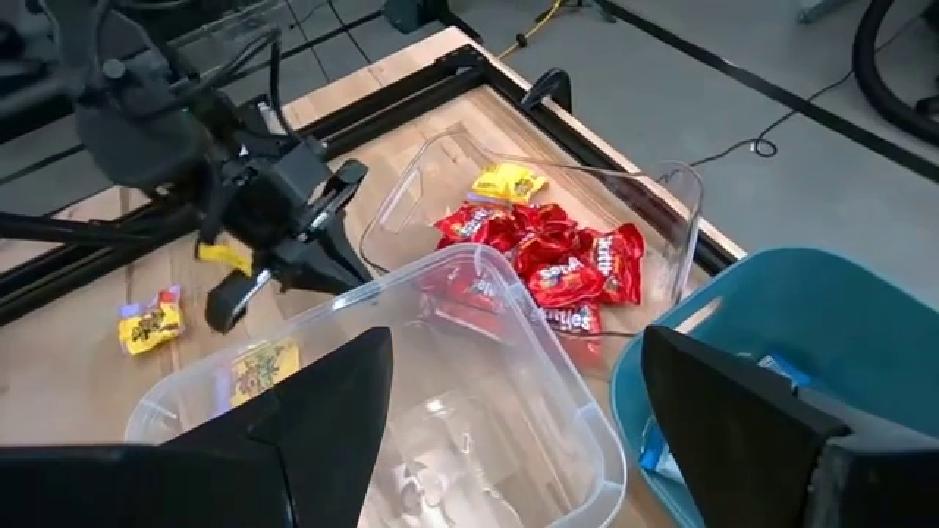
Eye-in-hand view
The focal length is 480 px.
1. Say whether the arm needs to shift left or right to align with the teal bin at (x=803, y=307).
Right.
2. how far ahead along the gripper direction is the teal bin
0.203 meters.
